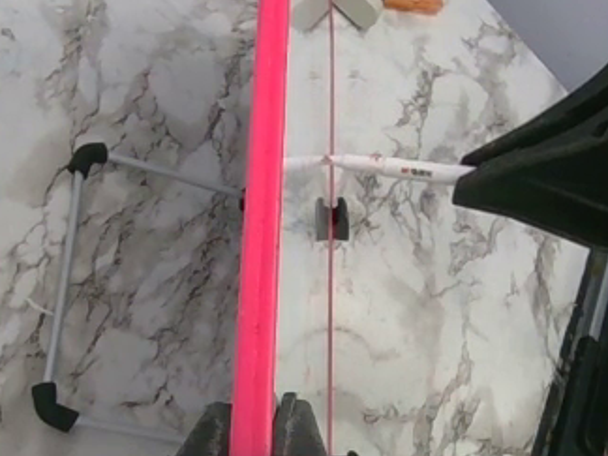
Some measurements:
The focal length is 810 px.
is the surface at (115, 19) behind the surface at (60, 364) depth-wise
yes
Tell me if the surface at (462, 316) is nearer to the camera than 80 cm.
yes
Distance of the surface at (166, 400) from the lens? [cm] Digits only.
39.6
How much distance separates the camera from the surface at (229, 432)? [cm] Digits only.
11.5
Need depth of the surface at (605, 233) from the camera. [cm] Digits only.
38.1
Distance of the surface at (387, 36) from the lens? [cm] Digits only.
66.8
